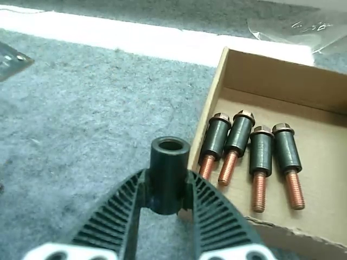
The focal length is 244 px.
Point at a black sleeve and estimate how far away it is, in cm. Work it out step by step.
Position in the image: (169, 170)
Opposite edges: (163, 214), (171, 136)
Apparent span = sqrt((171 - 163)^2 + (214 - 136)^2) = 78 px
True span ≈ 3.9 cm
Distance from the camera = focal length * true span / apparent span = 244 * 3.9 / 78 = 12.2 cm
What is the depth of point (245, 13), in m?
0.366
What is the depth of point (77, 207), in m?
0.187
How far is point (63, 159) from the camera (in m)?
0.210
